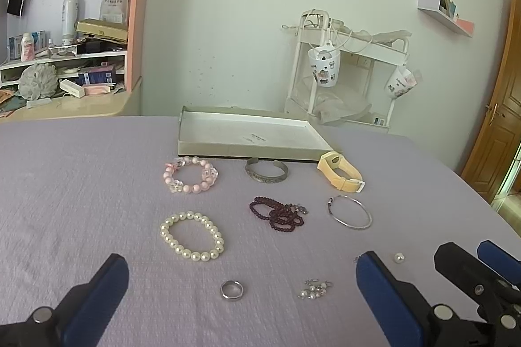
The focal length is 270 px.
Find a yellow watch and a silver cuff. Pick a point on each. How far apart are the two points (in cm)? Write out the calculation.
Yellow watch: pixel (333, 160), depth ~ 45.5 cm
Silver cuff: pixel (253, 160), depth ~ 44.7 cm
Difference across the image ~ 13.8 cm
Depth difference = 45.5 - 44.7 = 0.8 cm
Total distance = sqrt(difference across the image**2 + depth difference**2) = sqrt(13.8**2 + 0.8**2) = 13.8 cm
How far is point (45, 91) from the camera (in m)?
0.624
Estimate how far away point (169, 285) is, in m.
0.235
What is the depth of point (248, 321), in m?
0.216
